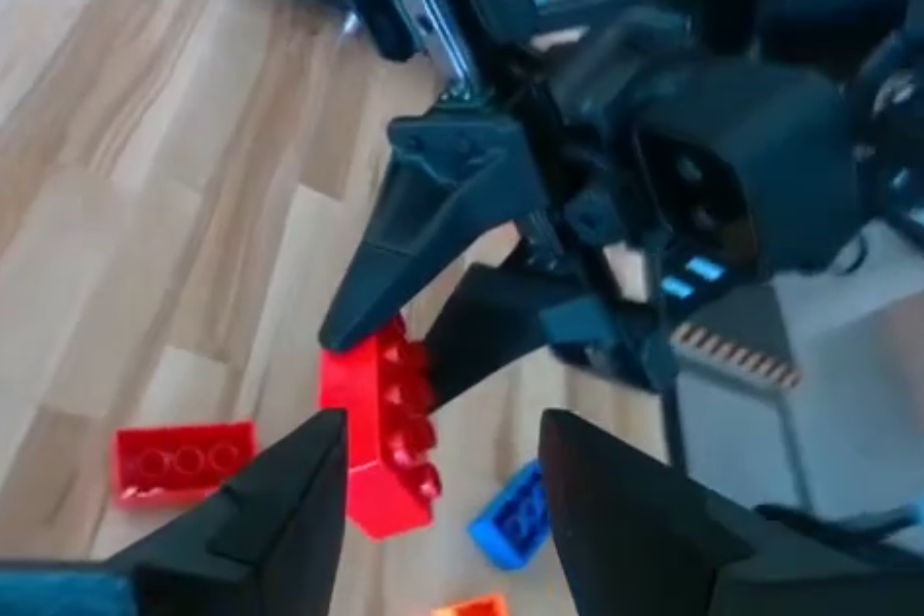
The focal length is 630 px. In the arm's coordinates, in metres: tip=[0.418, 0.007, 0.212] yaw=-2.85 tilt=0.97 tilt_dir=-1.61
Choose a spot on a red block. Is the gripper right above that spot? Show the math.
Red block: pixel (172, 462)
Where the gripper would land: (204, 611)
Offset right in the image ≈ -0.027 m
Offset up in the image ≈ 0.058 m
Image right, in the arm's axes = (cos(yaw), sin(yaw)) = (cos(-2.85), sin(-2.85)) = (-0.958, -0.287)
Image up, in the arm's axes = (-sin(yaw), cos(yaw)) = (0.287, -0.958)
Move = offset right * image right + offset up * image up = -0.027 * (-0.958, -0.287) + 0.058 * (0.287, -0.958) = (0.043, -0.048) m
New position = tip + move = (0.418, 0.007) + (0.043, -0.048) = (0.461, -0.041) m
Distance to move = sqrt(0.043^2 + (-0.048)^2) = 0.064 m
Lined up (within 0.02 m)? 0.064 >= 0.02, so no
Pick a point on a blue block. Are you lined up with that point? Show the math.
Blue block: pixel (511, 529)
Where the gripper would land: (204, 611)
Offset right in the image ≈ 0.161 m
Offset up in the image ≈ 0.051 m
Image right, in the arm's axes = (cos(yaw), sin(yaw)) = (cos(-2.85), sin(-2.85)) = (-0.958, -0.287)
Image up, in the arm's axes = (-sin(yaw), cos(yaw)) = (0.287, -0.958)
Move = offset right * image right + offset up * image up = 0.161 * (-0.958, -0.287) + 0.051 * (0.287, -0.958) = (-0.140, -0.095) m
New position = tip + move = (0.418, 0.007) + (-0.140, -0.095) = (0.278, -0.088) m
Distance to move = sqrt((-0.140)^2 + (-0.095)^2) = 0.169 m
Lined up (within 0.02 m)? 0.169 >= 0.02, so no
